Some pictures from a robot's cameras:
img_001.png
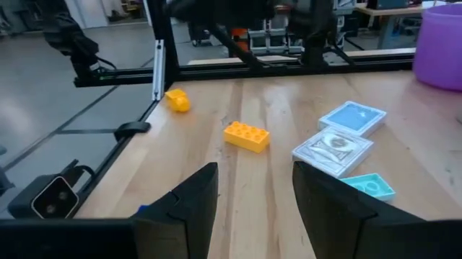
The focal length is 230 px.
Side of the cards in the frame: right.
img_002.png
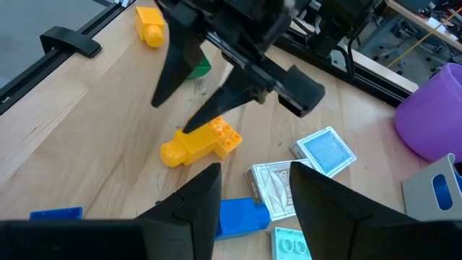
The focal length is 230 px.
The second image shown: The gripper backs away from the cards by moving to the left.
